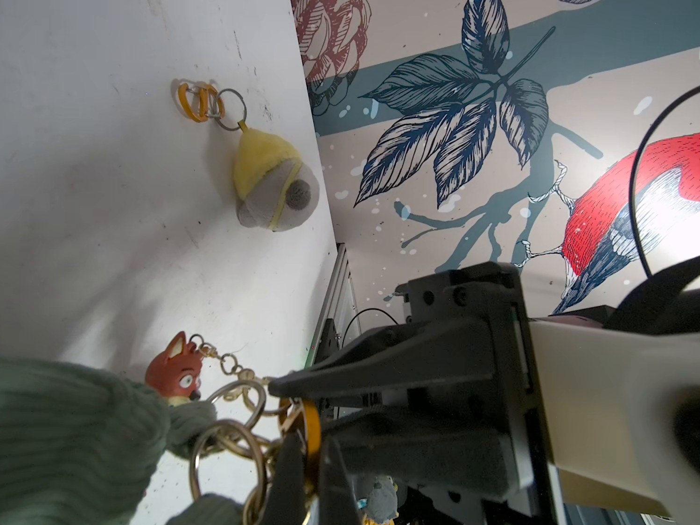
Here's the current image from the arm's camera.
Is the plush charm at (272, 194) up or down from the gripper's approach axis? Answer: up
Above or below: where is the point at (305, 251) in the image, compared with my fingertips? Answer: above
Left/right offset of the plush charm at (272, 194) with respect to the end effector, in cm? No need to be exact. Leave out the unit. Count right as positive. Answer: -3
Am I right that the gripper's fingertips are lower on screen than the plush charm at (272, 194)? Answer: yes
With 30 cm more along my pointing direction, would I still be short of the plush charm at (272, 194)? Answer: no
